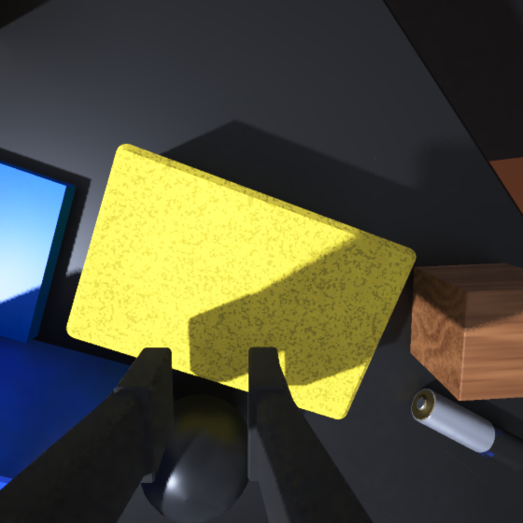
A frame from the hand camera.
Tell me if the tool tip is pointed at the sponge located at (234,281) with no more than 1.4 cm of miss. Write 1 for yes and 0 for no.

0

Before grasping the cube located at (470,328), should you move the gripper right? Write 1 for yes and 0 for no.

1

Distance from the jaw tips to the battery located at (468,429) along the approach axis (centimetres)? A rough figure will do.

4 cm

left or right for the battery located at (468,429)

right

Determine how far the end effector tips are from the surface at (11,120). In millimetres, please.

120 mm

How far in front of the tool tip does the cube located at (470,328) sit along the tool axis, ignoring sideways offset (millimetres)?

14 mm

